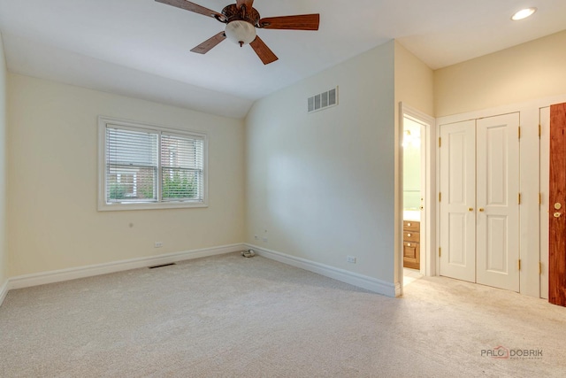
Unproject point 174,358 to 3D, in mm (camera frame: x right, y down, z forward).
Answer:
(-796, 1241, 1959)

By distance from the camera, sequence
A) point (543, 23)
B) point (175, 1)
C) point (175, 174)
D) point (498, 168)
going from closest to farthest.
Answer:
point (175, 1) → point (543, 23) → point (498, 168) → point (175, 174)

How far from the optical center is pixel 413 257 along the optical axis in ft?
13.4

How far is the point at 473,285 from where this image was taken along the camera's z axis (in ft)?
11.3

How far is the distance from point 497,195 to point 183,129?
4.87m

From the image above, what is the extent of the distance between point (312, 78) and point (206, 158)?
2.45m

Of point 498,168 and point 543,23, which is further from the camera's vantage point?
point 498,168

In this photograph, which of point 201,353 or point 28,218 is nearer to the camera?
point 201,353

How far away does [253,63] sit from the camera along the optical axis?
364 cm

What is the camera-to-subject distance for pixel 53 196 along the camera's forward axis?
363 centimetres

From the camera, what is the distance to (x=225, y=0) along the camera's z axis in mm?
2453

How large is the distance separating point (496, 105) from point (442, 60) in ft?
2.96

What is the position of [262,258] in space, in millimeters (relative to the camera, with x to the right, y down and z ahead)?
(-381, 1265, 4891)

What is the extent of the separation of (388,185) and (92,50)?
3.98 meters

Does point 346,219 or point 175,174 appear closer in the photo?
point 346,219

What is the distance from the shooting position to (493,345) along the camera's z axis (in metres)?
2.11

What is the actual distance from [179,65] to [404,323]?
13.6 ft

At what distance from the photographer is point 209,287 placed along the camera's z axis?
11.2ft

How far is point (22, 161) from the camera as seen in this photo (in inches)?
135

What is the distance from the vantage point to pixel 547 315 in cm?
262

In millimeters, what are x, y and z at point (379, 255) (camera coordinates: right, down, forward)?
(1170, 801, 3223)

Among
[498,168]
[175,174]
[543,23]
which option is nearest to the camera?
[543,23]

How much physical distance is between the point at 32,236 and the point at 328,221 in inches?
156
